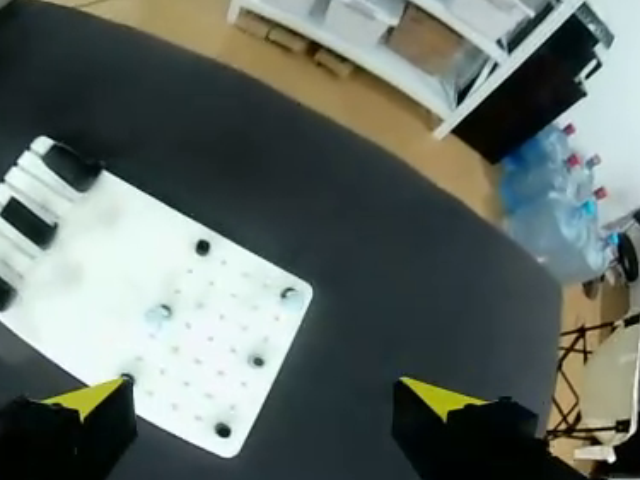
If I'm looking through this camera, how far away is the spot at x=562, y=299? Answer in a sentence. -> The distance between the lens and the spot at x=562, y=299 is 469 millimetres.
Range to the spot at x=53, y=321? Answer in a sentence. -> The estimated depth of the spot at x=53, y=321 from the camera is 215 millimetres.
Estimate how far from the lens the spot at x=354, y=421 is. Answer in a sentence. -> In camera coordinates, the spot at x=354, y=421 has a depth of 283 millimetres.
